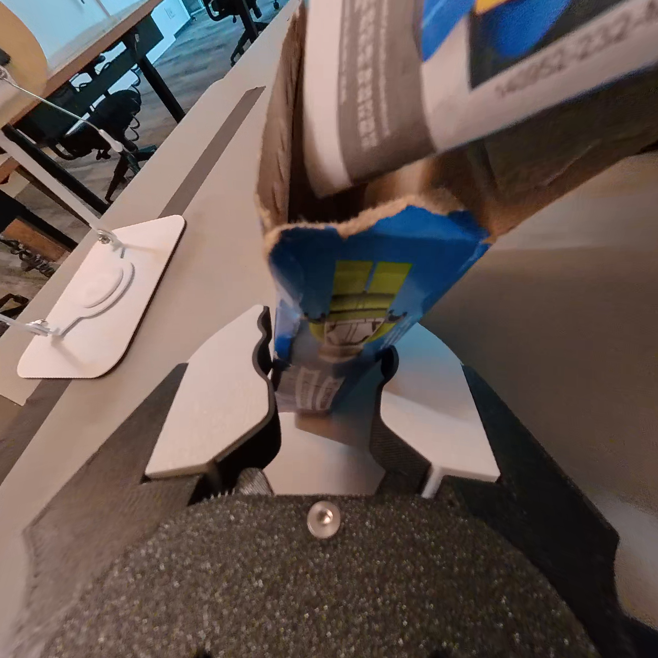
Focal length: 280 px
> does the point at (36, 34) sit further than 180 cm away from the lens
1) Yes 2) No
1
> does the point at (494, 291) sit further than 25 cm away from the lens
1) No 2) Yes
1
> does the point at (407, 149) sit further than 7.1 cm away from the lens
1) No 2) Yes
1
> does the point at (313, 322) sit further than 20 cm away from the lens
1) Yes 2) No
2
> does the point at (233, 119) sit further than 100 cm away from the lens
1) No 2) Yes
1
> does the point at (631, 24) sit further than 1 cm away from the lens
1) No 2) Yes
2
